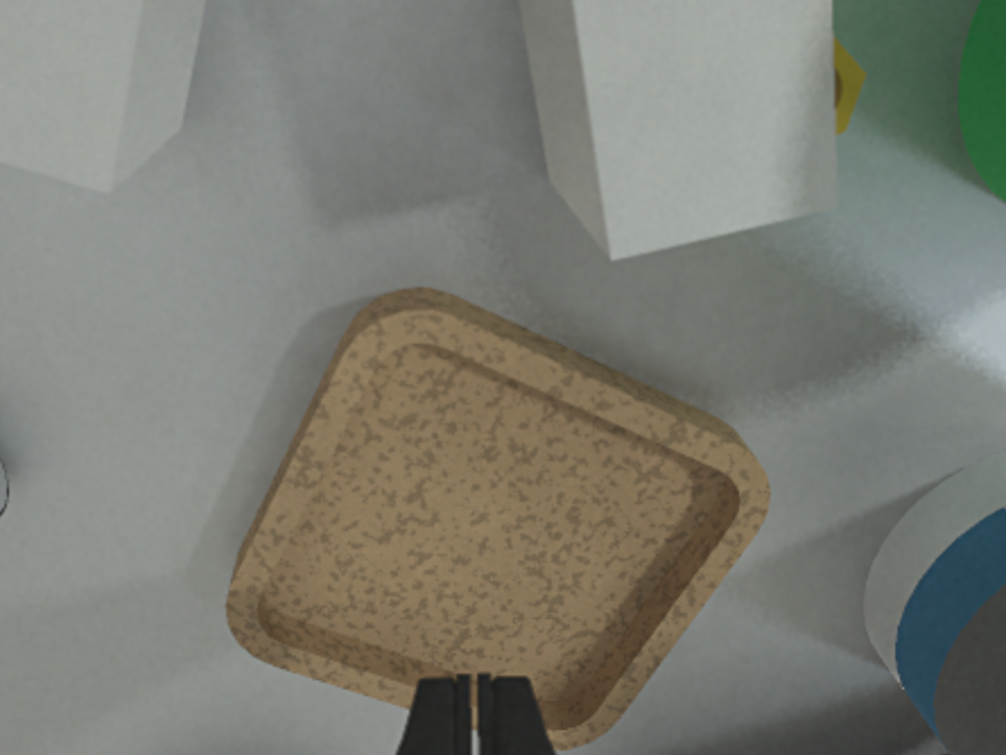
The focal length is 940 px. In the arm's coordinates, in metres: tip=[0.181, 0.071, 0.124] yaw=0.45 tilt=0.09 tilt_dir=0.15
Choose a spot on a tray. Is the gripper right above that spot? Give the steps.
Tray: pixel (489, 518)
Where the gripper would land: (449, 529)
Offset right in the picture ~ 0.008 m
Offset up in the picture ~ 0.002 m
Picture right, in the arm's axes = (cos(yaw), sin(yaw)) = (cos(0.45), sin(0.45)) = (0.900, 0.435)
Picture up, in the arm's axes = (-sin(yaw), cos(yaw)) = (-0.435, 0.900)
Move = offset right * picture right + offset up * picture up = 0.008 * (0.900, 0.435) + 0.002 * (-0.435, 0.900) = (0.006, 0.005) m
Goal = tip + move = (0.181, 0.071) + (0.006, 0.005) = (0.187, 0.076) m
Distance to move = sqrt(0.006**2 + 0.005**2) = 0.008 m
Lined up (within 0.02 m)? 0.008 < 0.02, so yes
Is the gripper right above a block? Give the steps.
Block: pixel (679, 55)
Where the gripper would land: (449, 529)
Offset right in the picture ~ 0.026 m
Offset up in the picture ~ 0.094 m
Picture right, in the arm's axes = (cos(yaw), sin(yaw)) = (cos(0.45), sin(0.45)) = (0.900, 0.435)
Picture up, in the arm's axes = (-sin(yaw), cos(yaw)) = (-0.435, 0.900)
Move = offset right * picture right + offset up * picture up = 0.026 * (0.900, 0.435) + 0.094 * (-0.435, 0.900) = (-0.017, 0.096) m
Goal = tip + move = (0.181, 0.071) + (-0.017, 0.096) = (0.164, 0.167) m
Distance to move = sqrt((-0.017)**2 + 0.096**2) = 0.097 m
Lined up (within 0.02 m)? 0.097 >= 0.02, so no
